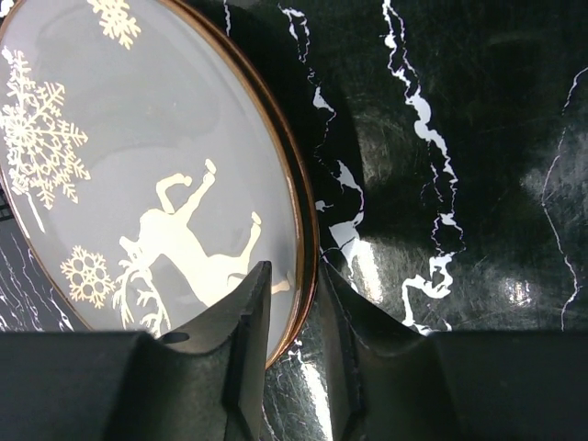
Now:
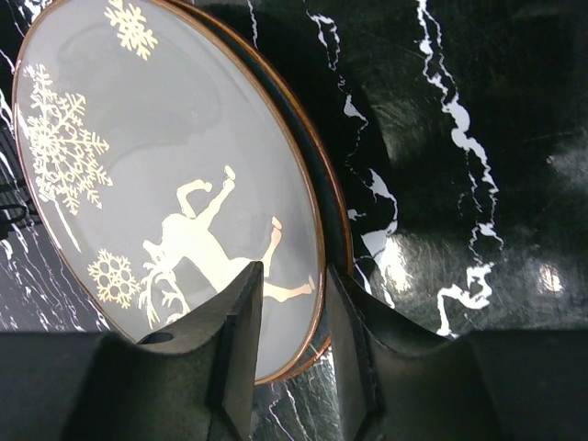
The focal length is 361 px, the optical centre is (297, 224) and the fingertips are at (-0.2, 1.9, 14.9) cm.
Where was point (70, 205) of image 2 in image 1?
[44, 199]
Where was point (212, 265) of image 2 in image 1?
[190, 262]
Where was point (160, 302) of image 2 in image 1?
[135, 302]
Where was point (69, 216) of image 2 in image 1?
[43, 210]
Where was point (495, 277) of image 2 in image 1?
[456, 267]
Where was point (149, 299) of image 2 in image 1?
[123, 298]
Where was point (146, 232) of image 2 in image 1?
[123, 229]
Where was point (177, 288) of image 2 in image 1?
[153, 286]
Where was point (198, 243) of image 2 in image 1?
[177, 239]
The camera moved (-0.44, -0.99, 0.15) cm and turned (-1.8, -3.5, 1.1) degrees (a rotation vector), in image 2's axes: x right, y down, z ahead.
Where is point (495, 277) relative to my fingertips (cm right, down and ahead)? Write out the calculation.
Same point in image 1: (456, 267)
Lens distortion: small
Corrected for the turn = (456, 267) rotated by (1.8, 3.5, -1.1) degrees = (483, 253)
Disparity in y = 253 - 277 = -24 px
Pixels from centre = 253 - 224 = 29 px
Depth = (focal length * move down - pixels from centre * move ahead) / disparity = (361 * (-0.99) - 29 * 0.15) / (-24) = (-357.39 - 4.35) / (-24) = -361.74 / (-24) = 15.1 cm
Right of the camera = (x - centre x) * depth / focal length = (495 - 297) * 15.1 / 361 = 8.3 cm
Down from the camera = (y - centre y) * depth / focal length = (277 - 224) * 15.1 / 361 = 2.2 cm
From the fingertips = (right, down, depth) - fingertips = (8.3, 2.2, 15.1) - (-0.2, 1.9, 14.9) = (8.5, 0.3, 0.2) cm
Would the fingertips close on that exact spot? no
